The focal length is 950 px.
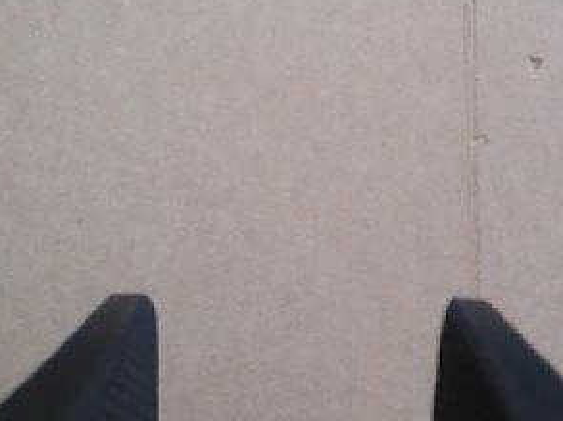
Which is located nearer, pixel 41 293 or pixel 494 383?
pixel 494 383

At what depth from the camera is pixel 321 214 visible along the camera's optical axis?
318 millimetres

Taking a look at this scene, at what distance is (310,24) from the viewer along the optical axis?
1.101 feet

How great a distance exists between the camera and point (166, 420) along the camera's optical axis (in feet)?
0.966

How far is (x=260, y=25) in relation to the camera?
0.330 m

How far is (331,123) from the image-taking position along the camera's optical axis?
1.070 feet

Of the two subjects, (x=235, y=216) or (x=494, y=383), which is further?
(x=235, y=216)

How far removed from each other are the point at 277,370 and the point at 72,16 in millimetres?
135

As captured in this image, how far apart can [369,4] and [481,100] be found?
0.178 ft

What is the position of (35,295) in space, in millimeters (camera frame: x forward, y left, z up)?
(293, 74, -25)

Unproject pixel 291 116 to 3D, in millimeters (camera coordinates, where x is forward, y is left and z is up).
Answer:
(323, -3, 32)

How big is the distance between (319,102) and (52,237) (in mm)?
100

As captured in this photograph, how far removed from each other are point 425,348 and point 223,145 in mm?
94

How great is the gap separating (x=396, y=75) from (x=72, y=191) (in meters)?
0.122

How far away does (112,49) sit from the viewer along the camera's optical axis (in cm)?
31.6

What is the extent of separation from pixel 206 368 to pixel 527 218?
12.5cm

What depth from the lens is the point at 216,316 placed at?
30.2 cm

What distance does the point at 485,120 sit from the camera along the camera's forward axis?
1.126 feet

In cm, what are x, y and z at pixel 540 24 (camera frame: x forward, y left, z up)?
(35.9, -9.9, 7.1)

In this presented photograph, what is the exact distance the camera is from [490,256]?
0.331m

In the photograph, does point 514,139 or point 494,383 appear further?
point 514,139
